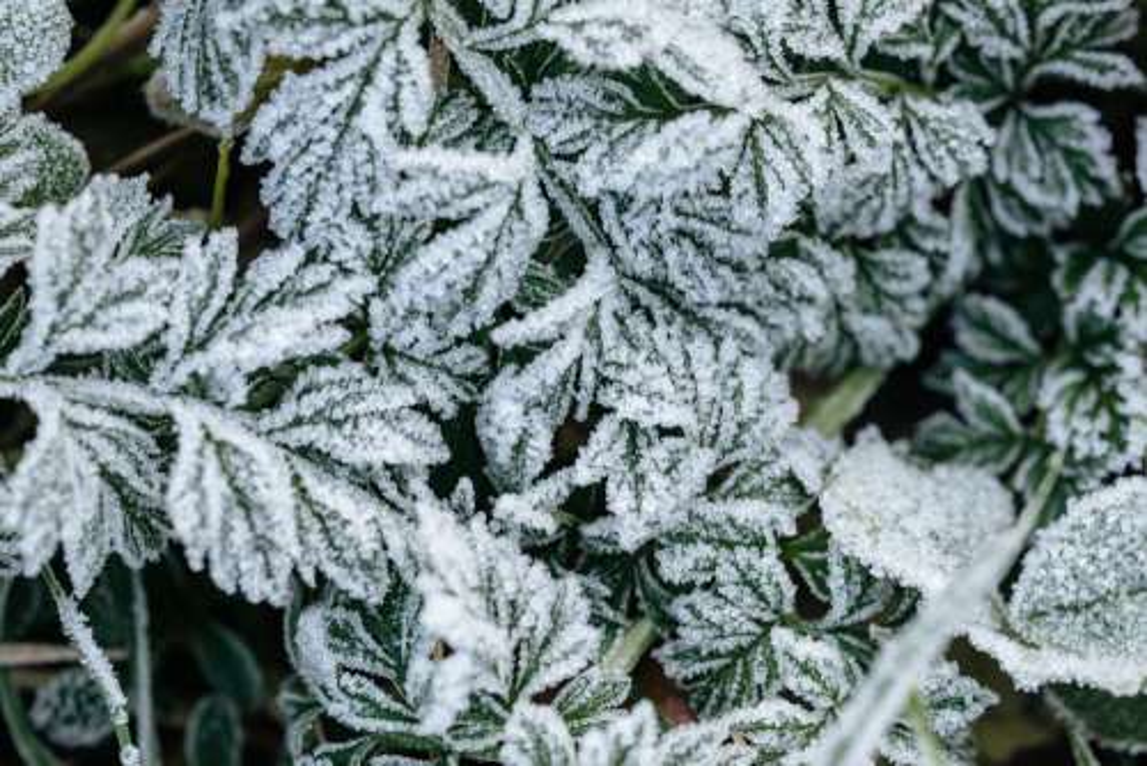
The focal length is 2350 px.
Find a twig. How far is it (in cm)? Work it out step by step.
Location: (150, 152)
Opposite edges: (108, 170), (193, 129)
Size in pixels = √((193 − 108)² + (170 − 129)²) = 94 px
True size ≈ 1.4 cm
Depth = focal length × true size ÷ size in pixels = 2350 × 1.4 ÷ 94 = 35.0 cm
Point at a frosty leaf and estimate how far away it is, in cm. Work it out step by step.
Location: (680, 147)
Opposite edges: (531, 115), (815, 177)
Size in pixels = √((815 − 531)² + (177 − 115)²) = 291 px
True size ≈ 3.7 cm
Depth = focal length × true size ÷ size in pixels = 2350 × 3.7 ÷ 291 = 29.9 cm
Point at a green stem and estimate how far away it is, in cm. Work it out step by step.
Location: (221, 182)
Opposite edges: (216, 228), (228, 138)
Size in pixels = √((228 − 216)² + (228 − 138)²) = 91 px
True size ≈ 1.3 cm
Depth = focal length × true size ÷ size in pixels = 2350 × 1.3 ÷ 91 = 33.6 cm
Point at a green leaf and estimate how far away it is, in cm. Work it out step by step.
Location: (230, 666)
Opposite edges: (203, 627), (258, 705)
Size in pixels = √((258 − 203)² + (705 − 627)²) = 95 px
True size ≈ 1.5 cm
Depth = focal length × true size ÷ size in pixels = 2350 × 1.5 ÷ 95 = 37.1 cm
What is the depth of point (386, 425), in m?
0.295
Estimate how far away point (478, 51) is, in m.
0.300
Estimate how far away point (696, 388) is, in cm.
31.1
